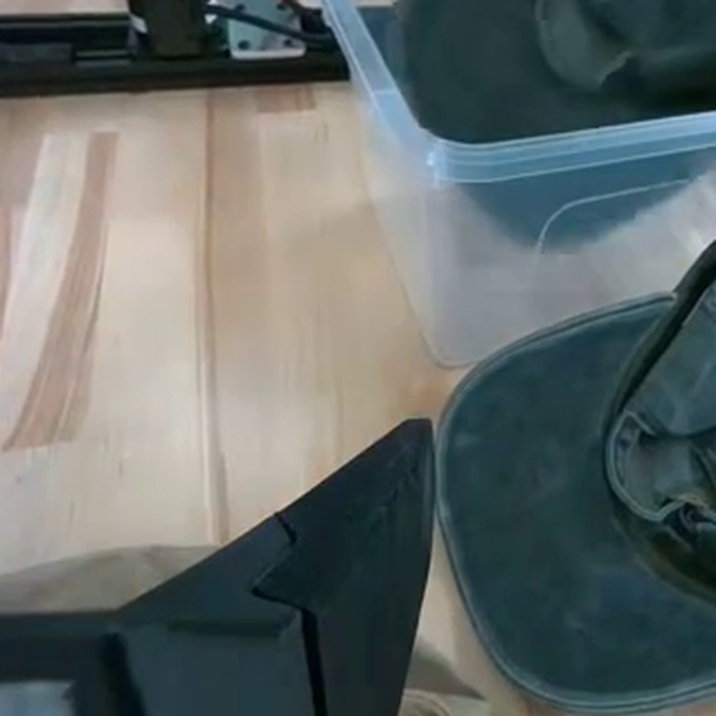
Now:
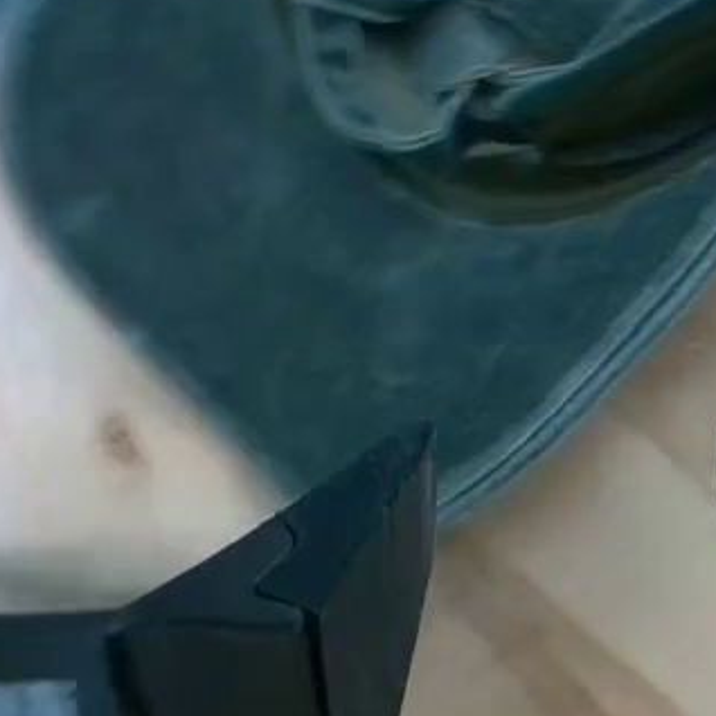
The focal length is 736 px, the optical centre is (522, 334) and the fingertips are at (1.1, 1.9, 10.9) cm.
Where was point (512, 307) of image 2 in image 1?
[659, 628]
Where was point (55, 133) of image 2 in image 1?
[483, 403]
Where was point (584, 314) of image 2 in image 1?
[697, 655]
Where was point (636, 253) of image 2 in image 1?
out of view
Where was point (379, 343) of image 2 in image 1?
[577, 599]
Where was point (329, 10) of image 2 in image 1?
[634, 420]
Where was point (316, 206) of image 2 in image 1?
[576, 508]
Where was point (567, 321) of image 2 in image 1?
[687, 654]
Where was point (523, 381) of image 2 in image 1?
[652, 670]
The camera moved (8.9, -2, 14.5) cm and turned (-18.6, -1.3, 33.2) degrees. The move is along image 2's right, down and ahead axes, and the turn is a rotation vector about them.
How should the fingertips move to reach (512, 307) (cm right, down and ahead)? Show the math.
In image 1: (659, 628)
Lens distortion: small
Without the rotation = (659, 628) rotated by (18.6, 1.3, -33.2) degrees = (735, 269)
Disparity in x = 735 − 512 = 223 px
Pixels from centre = 735 − 522 = 213 px
Depth = (focal length × move right − pixels from centre × move ahead) ÷ disparity = (736 × 8.9 − 213 × 14.5) ÷ 223 = (6550.4 − 3088.5) ÷ 223 = 3461.9 ÷ 223 = 15.5 cm
Right of the camera = (x − centre x) × depth ÷ focal length = (512 − 522) × 15.5 ÷ 736 = -0.2 cm
Down from the camera = (y − centre y) × depth ÷ focal length = (307 − 334) × 15.5 ÷ 736 = -0.6 cm
Offset = (right, down, depth) − fingertips = (-0.2, -0.6, 15.5) − (1.1, 1.9, 10.9) = (-1.3, -2.5, 4.6) cm
Is that point where the fingertips would close? no
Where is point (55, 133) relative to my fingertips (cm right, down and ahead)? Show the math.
In image 1: (483, 403)
Lens distortion: small
Without the rotation = (483, 403) rotated by (18.6, 1.3, -33.2) degrees = (475, 180)
Disparity in x = 475 − 55 = 420 px
Pixels from centre = 475 − 522 = -47 px
Depth = (focal length × move right − pixels from centre × move ahead) ÷ disparity = (736 × 8.9 − (-47) × 14.5) ÷ 420 = (6550.4 − (-681.5)) ÷ 420 = 7231.9 ÷ 420 = 17.2 cm
Right of the camera ≈ -11.1 cm
Down from the camera ≈ -4.7 cm
Offset = (right, down, depth) − fingertips = (-11.1, -4.7, 17.2) − (1.1, 1.9, 10.9) = (-12.2, -6.6, 6.3) cm
Is that point where the fingertips would close? no
